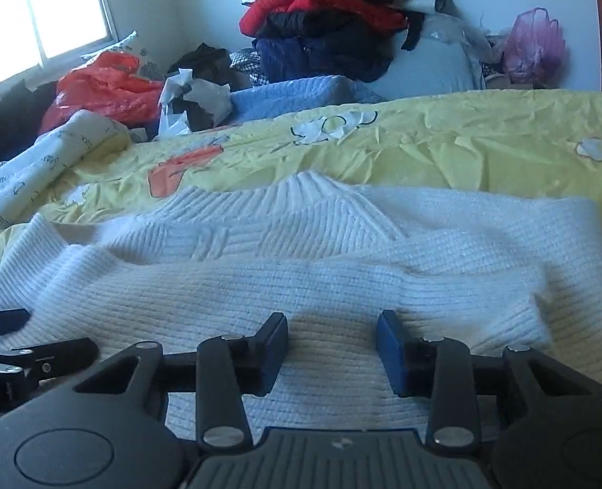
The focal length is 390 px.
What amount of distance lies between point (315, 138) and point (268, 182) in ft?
0.335

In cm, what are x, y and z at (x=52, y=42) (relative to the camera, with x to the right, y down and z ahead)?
(-147.1, -112.5, 168.7)

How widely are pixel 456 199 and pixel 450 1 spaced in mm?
1887

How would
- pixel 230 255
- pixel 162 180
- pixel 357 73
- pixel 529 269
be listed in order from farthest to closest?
pixel 357 73, pixel 162 180, pixel 230 255, pixel 529 269

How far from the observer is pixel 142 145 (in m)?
0.622

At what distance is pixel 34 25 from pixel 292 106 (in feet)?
6.692

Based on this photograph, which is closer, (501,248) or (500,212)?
(501,248)

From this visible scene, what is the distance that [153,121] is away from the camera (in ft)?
2.472

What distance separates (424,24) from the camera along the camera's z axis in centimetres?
135.8

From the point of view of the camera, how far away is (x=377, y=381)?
0.415ft

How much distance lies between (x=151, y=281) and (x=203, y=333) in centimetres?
6.8

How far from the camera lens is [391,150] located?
0.307 meters

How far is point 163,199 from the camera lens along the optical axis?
369 millimetres

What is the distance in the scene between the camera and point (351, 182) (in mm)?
294

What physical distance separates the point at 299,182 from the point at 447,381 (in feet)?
0.761

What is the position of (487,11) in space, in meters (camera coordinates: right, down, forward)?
(0.884, -1.140, 1.500)

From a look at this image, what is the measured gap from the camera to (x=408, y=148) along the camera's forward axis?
0.300 m

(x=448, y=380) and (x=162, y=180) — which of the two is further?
(x=162, y=180)

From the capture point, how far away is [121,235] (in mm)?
292

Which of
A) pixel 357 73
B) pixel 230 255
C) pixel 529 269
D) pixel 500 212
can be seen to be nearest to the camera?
pixel 529 269

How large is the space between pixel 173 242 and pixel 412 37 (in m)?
1.472

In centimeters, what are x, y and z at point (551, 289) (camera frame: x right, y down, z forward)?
(9.3, 1.8, 12.4)
